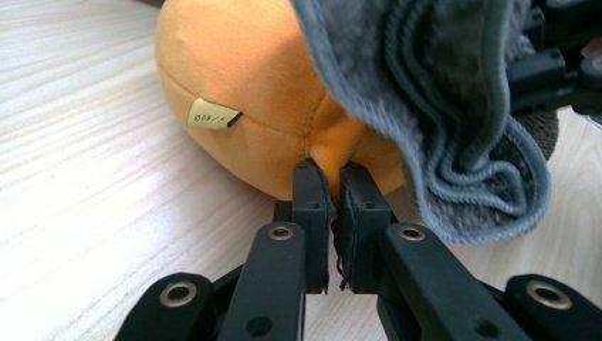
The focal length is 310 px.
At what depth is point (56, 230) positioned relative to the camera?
0.129 meters

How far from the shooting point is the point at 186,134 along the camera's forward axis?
0.584ft

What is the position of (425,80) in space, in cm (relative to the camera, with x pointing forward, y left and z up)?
(9.6, -3.9, 2.8)

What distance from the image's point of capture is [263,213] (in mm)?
159

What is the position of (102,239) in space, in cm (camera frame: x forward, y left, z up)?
(13.1, 8.5, -2.9)

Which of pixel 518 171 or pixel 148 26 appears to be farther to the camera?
pixel 148 26

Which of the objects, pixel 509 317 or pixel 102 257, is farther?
pixel 102 257

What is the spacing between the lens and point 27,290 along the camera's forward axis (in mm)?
114

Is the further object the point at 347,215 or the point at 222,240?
the point at 222,240

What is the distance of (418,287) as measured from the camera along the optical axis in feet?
0.181

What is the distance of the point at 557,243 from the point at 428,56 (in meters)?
0.182

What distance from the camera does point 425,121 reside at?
0.102m

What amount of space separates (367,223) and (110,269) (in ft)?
0.359

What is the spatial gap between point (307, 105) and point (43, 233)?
123 millimetres

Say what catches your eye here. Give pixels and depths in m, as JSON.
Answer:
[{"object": "orange plush ball", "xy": [242, 107], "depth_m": 0.108}]

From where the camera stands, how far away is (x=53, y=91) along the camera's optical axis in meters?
0.173

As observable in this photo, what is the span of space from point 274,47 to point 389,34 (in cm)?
4.3

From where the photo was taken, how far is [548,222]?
0.208 meters
